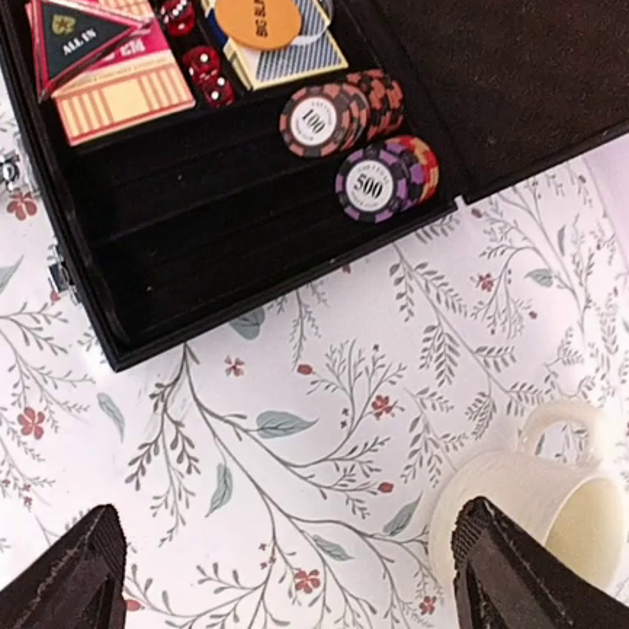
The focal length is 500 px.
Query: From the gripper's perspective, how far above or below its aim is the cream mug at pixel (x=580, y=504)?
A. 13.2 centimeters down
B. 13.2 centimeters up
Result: A.
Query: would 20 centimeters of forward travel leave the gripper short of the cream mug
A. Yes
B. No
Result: B.
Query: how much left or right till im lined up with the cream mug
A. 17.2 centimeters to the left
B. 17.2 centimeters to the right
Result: B.
